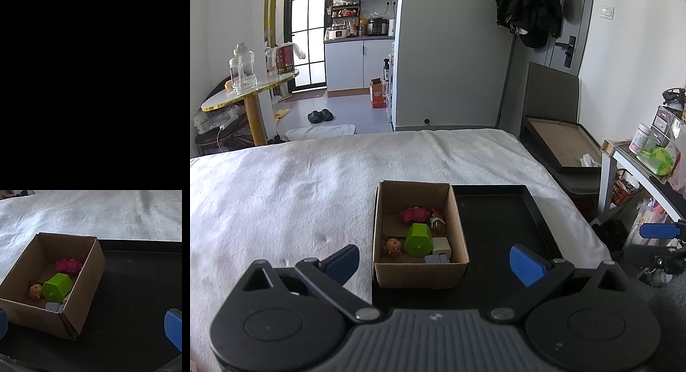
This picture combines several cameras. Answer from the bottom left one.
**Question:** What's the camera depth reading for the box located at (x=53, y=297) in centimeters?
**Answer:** roughly 45.7 centimetres

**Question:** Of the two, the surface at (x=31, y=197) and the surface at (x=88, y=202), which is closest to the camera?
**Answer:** the surface at (x=88, y=202)

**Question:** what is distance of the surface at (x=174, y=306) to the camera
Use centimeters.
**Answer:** roughly 42.1 centimetres

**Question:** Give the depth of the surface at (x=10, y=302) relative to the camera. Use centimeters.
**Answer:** roughly 38.6 centimetres

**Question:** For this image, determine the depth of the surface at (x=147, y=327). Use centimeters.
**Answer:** roughly 40.7 centimetres

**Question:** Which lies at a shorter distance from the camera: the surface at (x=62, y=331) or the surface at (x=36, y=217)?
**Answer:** the surface at (x=62, y=331)

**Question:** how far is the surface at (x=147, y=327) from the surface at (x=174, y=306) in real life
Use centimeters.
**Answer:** roughly 6.5 centimetres

